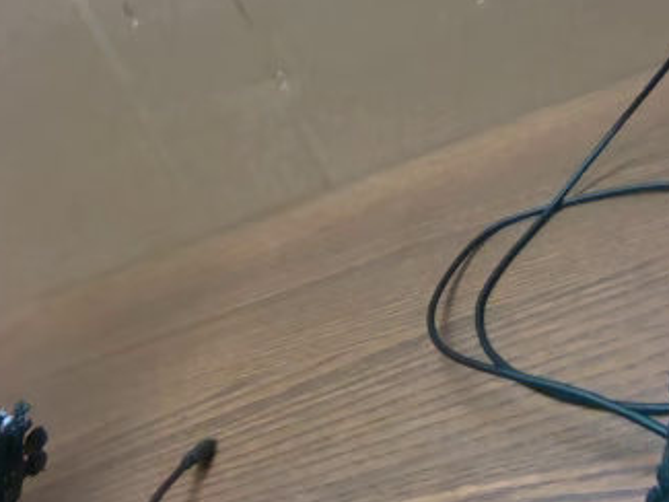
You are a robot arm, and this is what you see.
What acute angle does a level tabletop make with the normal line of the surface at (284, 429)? 90°
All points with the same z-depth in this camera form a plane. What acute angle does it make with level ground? 63°
